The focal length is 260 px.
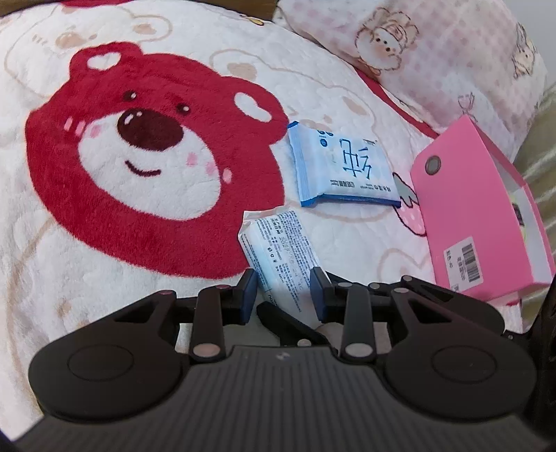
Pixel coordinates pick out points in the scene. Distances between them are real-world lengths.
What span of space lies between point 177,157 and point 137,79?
99mm

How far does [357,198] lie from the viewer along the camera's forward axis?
22.7 centimetres

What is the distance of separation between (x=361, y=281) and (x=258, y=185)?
111 millimetres

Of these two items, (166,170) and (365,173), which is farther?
(365,173)

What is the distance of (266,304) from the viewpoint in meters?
0.143

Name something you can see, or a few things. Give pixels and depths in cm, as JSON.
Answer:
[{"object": "pack", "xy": [281, 253], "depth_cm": 15.2}, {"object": "open pink box", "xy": [466, 216], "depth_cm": 21.7}]

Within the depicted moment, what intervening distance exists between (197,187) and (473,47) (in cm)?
52.7

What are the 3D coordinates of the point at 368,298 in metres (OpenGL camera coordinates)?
(0.031, -0.030, -0.086)

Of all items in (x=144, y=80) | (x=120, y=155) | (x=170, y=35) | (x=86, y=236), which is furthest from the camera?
(x=170, y=35)

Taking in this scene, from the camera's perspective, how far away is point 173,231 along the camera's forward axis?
5.87 inches

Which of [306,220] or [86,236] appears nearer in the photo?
[86,236]

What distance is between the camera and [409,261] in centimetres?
23.2

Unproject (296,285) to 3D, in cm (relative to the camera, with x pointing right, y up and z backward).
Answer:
(0.9, -4.2, -14.8)

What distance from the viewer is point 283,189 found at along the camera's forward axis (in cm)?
20.6

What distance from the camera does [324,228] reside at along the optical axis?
20.6cm

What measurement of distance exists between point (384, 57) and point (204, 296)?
0.445 metres

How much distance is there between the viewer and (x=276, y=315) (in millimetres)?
136

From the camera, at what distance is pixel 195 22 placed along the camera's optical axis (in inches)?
9.97
